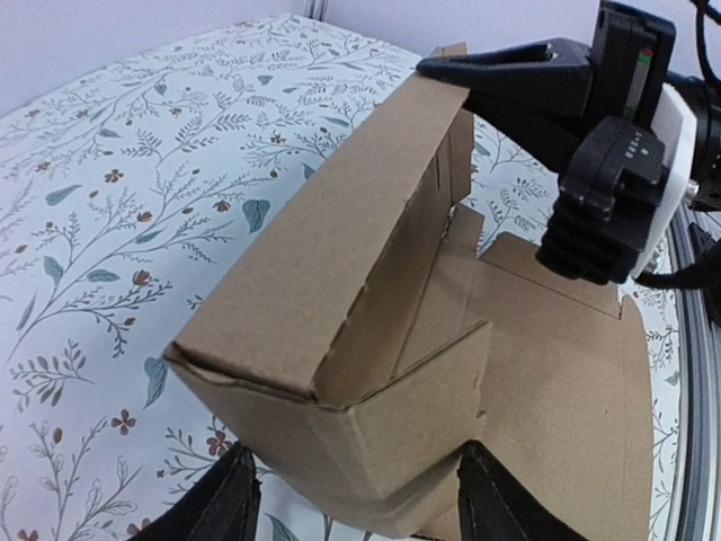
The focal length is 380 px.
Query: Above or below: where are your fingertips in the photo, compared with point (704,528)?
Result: Above.
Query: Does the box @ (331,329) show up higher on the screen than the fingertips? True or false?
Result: True.
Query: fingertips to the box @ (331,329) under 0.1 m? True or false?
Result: True.
